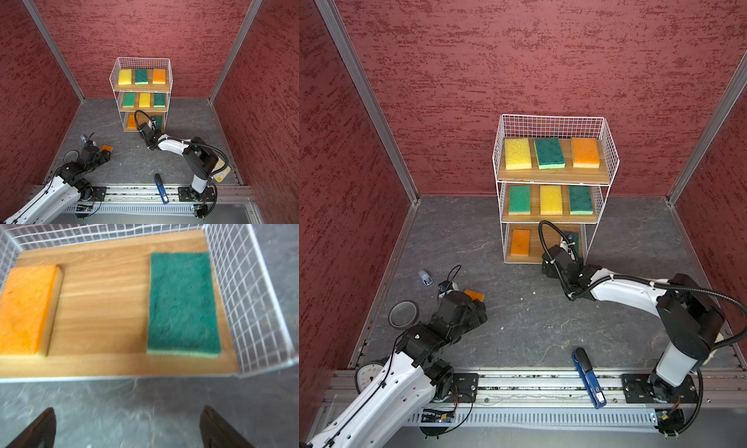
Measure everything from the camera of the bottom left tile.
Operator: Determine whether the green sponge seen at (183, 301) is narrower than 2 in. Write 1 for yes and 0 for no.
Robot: 0
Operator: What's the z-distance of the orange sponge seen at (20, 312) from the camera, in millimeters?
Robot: 202
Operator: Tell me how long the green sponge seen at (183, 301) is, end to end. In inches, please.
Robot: 4.5
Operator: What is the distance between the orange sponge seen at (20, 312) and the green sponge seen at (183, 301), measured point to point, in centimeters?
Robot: 18.9
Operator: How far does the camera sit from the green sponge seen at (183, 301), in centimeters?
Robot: 17.6
